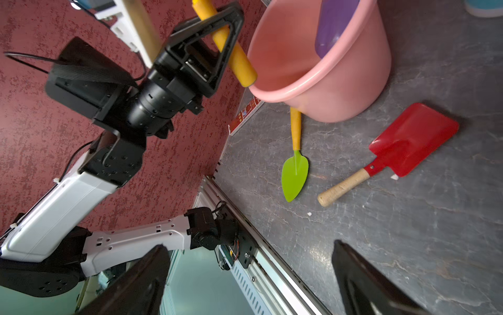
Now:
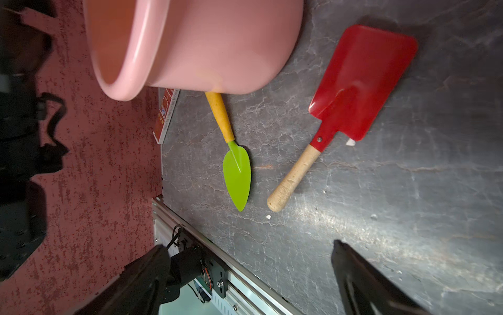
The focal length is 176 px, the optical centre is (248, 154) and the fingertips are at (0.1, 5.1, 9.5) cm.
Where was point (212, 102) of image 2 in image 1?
[294, 118]
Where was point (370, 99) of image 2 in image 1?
[417, 152]
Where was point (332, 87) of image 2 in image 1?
[391, 136]
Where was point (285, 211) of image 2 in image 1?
[325, 213]
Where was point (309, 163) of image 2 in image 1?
[359, 181]
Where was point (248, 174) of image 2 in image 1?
[303, 178]
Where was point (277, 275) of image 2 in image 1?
[301, 260]
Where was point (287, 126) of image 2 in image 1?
[347, 152]
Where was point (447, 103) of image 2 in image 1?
[472, 170]
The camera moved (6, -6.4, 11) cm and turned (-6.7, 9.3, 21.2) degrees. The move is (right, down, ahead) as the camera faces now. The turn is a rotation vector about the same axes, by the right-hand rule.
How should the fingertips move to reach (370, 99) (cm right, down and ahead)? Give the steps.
Same point in image 1: (417, 152)
Lens distortion: small, but non-square pixels can throw off triangulation
Depth by eye ~ 17.3 cm
Right of the camera ~ 12.0 cm
Down from the camera ~ -5.0 cm
Offset = (right, down, depth) - fingertips = (12.0, -5.0, 17.3) - (0.1, 5.1, 9.5) = (11.9, -10.1, 7.8) cm
Between the fingers? no
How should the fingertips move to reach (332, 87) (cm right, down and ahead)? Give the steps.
Same point in image 1: (391, 136)
Lens distortion: small, but non-square pixels can throw off triangulation
Depth by eye ~ 19.7 cm
Right of the camera ~ 9.4 cm
Down from the camera ~ -7.0 cm
Offset = (right, down, depth) - fingertips = (9.4, -7.0, 19.7) - (0.1, 5.1, 9.5) = (9.3, -12.1, 10.2) cm
Between the fingers? no
